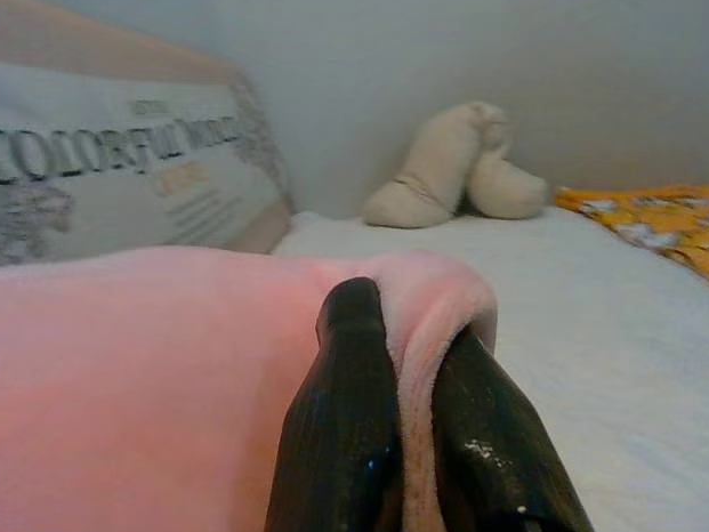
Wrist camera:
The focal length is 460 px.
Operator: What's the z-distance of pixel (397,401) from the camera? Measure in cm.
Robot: That's 6.0 cm.
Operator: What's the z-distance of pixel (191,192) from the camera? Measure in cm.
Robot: That's 86.7 cm.
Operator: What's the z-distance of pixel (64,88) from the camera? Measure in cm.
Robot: That's 62.2 cm.
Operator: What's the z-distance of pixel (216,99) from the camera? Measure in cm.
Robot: That's 108.5 cm.
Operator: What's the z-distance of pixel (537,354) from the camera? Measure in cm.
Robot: That's 58.9 cm.
